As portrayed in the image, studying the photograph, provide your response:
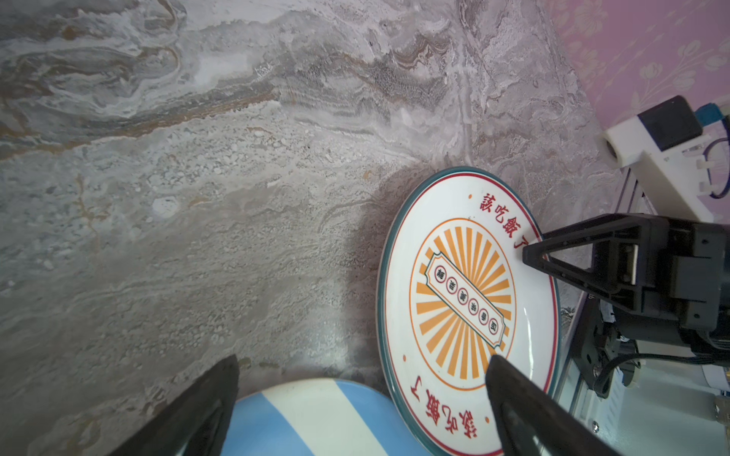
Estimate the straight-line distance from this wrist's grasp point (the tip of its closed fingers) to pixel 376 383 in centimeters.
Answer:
8.6

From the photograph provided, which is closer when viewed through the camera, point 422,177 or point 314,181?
point 314,181

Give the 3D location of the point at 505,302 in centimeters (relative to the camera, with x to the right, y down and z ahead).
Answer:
(12.9, 6.7, 23.1)

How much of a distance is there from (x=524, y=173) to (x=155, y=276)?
1.113 feet

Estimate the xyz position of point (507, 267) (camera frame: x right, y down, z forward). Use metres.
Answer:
(0.136, 0.039, 0.240)

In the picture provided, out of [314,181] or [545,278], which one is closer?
[314,181]

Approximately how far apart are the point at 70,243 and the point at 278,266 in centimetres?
8.6

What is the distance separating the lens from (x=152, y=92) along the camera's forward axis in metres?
0.131

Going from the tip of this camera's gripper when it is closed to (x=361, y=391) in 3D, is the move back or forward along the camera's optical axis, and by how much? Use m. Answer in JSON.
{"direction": "forward", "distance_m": 0.053}

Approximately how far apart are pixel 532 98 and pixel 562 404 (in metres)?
0.331

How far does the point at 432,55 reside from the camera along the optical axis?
0.246 m

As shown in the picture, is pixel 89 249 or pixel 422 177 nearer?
pixel 89 249

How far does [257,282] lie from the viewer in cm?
14.1

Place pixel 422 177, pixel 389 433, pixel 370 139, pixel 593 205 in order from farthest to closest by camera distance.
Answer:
pixel 593 205 > pixel 422 177 > pixel 370 139 > pixel 389 433

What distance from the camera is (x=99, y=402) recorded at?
0.344 ft

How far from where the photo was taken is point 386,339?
0.483 ft

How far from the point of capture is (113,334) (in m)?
0.110

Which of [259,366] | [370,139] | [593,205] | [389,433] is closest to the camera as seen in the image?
[259,366]

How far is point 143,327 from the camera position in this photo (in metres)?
0.115

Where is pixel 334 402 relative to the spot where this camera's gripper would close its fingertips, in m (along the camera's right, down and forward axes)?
(-0.014, 0.042, 0.048)

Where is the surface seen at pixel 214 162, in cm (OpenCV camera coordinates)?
(-8.1, -3.1, 14.0)

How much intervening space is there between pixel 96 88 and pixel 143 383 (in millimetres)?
129

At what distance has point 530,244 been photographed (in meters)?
0.234

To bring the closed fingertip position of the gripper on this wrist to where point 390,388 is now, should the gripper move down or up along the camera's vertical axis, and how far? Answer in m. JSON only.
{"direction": "down", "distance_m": 0.035}

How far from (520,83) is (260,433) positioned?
1.349 ft

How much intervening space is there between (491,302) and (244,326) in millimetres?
195

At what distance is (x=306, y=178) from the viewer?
0.164 m
